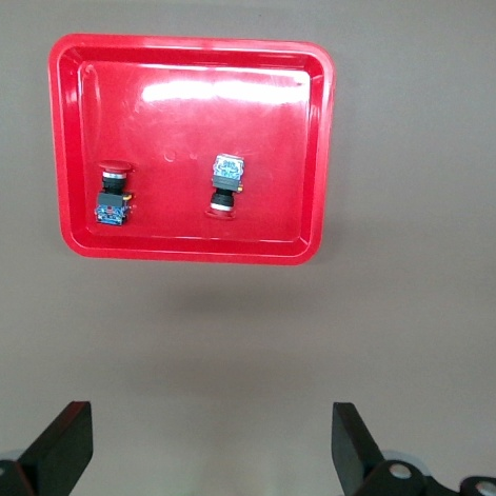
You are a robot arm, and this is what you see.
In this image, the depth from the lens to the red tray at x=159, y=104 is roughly 504 mm.
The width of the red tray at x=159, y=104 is 330 mm.
